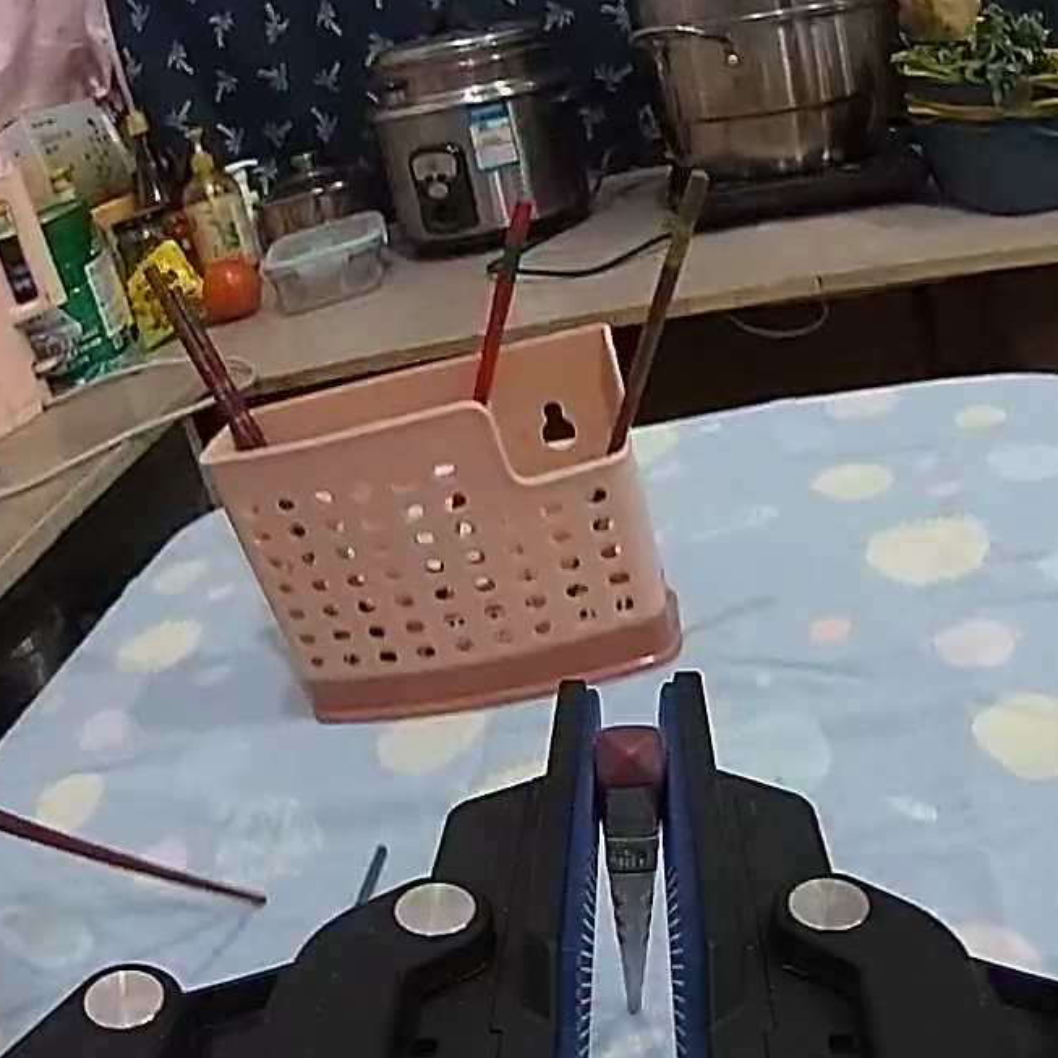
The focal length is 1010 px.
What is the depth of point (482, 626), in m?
0.443
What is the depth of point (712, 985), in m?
0.069
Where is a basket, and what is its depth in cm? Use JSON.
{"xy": [443, 556], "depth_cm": 42.7}
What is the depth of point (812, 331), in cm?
97.2
